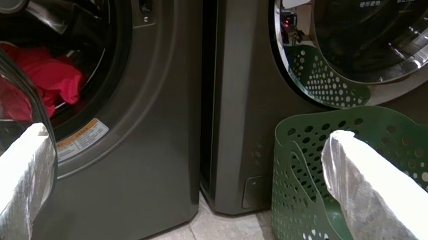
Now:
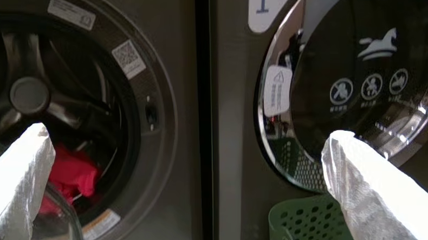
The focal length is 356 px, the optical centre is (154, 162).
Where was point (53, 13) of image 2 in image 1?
out of view
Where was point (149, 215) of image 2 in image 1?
[142, 127]
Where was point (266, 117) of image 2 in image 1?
[283, 9]
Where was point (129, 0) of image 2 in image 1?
out of view
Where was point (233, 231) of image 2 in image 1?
[234, 148]
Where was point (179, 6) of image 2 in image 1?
out of view
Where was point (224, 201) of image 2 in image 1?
[226, 114]
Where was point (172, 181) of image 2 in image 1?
[168, 87]
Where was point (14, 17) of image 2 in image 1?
out of view
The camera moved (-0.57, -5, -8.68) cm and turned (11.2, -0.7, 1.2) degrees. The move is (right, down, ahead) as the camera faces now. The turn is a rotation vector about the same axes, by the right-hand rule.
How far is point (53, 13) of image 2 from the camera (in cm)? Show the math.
Same point in image 1: out of view, so can't triangulate
Estimated depth ≈ 57.3 cm
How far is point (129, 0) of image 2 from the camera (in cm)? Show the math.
Same point in image 1: out of view, so can't triangulate
Estimated depth ≈ 54.6 cm
